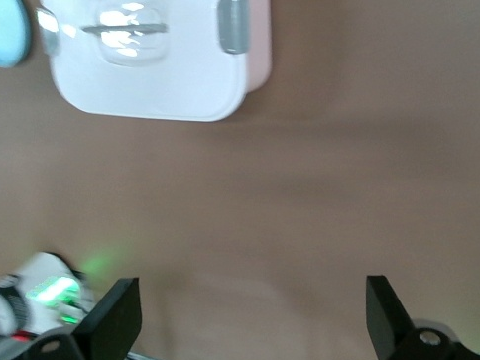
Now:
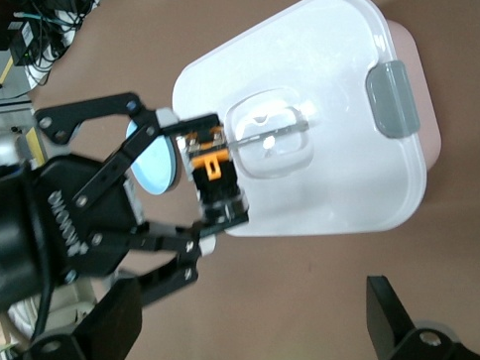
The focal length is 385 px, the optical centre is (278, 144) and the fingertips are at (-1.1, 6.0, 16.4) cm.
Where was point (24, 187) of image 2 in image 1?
out of view
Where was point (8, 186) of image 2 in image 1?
out of view
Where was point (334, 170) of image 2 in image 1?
[180, 69]
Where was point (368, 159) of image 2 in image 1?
[206, 65]
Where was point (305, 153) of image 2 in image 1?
[160, 51]
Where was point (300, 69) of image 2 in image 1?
out of view
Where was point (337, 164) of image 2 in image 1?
[183, 64]
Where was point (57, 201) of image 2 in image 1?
out of view
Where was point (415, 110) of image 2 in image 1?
[249, 36]
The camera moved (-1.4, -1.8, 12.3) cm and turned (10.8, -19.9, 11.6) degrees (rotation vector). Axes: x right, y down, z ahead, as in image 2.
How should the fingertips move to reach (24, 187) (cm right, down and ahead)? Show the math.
Match in image 1: out of view, so can't triangulate
Depth ≈ 22.1 cm
Right of the camera ≈ -14.8 cm
Down from the camera ≈ 2.5 cm
From the fingertips = (right, down, depth) − fingertips = (-14.8, 2.5, 22.1) − (-1.1, 6.0, 16.4) = (-13.7, -3.5, 5.7) cm
Would the fingertips close on that exact spot? no
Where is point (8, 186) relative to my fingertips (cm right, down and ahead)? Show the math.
Match in image 1: out of view, so can't triangulate
Depth ≈ 22.0 cm
Right of the camera ≈ -15.7 cm
Down from the camera ≈ 2.5 cm
From the fingertips = (right, down, depth) − fingertips = (-15.7, 2.5, 22.0) − (-1.1, 6.0, 16.4) = (-14.6, -3.5, 5.6) cm
Would the fingertips close on that exact spot? no
